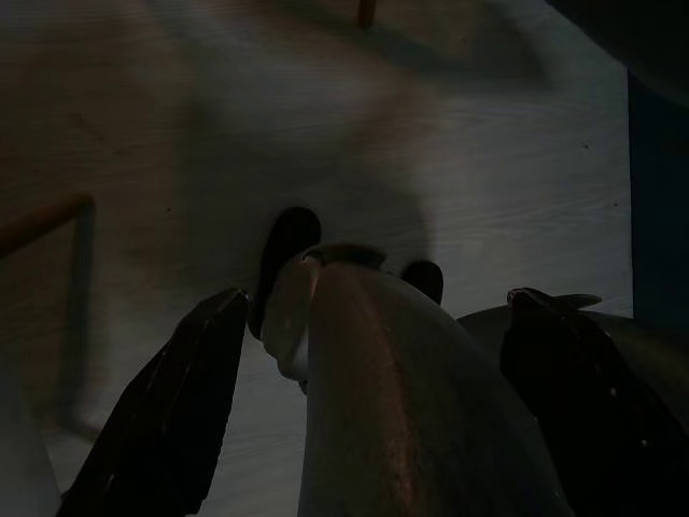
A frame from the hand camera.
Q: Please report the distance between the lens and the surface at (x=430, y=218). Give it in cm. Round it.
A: Around 66 cm
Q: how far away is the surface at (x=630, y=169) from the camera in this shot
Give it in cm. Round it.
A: Around 73 cm
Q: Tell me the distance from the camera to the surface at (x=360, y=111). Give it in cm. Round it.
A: Around 62 cm
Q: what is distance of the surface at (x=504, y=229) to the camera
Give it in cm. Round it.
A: Around 69 cm
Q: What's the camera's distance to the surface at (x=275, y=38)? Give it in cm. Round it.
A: Around 58 cm
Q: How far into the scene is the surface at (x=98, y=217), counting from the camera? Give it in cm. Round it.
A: Around 55 cm
